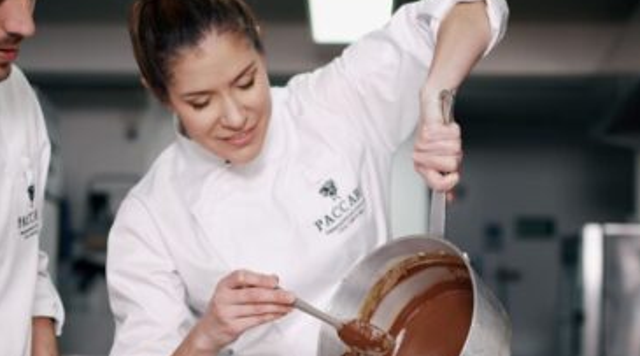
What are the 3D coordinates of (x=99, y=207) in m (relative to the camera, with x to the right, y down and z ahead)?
(-1.36, 0.19, 8.29)

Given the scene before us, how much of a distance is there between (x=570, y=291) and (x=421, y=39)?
5.09 meters

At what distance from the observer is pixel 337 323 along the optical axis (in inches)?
71.9

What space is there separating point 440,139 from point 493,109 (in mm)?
6934

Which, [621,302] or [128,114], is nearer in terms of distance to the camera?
[621,302]

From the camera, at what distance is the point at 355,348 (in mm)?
1881

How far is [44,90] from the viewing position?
822 centimetres

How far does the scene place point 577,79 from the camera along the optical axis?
729 centimetres

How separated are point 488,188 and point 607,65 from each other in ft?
8.06

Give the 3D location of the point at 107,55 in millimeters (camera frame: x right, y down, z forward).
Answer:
(-1166, -674, 7443)

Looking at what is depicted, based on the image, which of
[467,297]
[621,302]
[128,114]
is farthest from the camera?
[128,114]

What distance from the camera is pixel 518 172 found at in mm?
9119

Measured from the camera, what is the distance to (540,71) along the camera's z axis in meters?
7.17

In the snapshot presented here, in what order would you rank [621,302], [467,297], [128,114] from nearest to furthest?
[467,297] < [621,302] < [128,114]

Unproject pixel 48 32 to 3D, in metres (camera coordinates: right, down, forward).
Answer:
(-1.49, -0.80, 7.46)

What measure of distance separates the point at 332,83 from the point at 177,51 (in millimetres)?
367

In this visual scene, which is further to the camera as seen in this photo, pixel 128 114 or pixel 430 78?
pixel 128 114

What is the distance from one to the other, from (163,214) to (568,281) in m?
5.46

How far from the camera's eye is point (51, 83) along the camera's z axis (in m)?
8.00

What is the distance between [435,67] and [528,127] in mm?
7224

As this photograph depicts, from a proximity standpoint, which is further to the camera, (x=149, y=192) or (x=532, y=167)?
(x=532, y=167)

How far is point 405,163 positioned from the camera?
890cm

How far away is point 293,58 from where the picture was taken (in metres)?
7.29
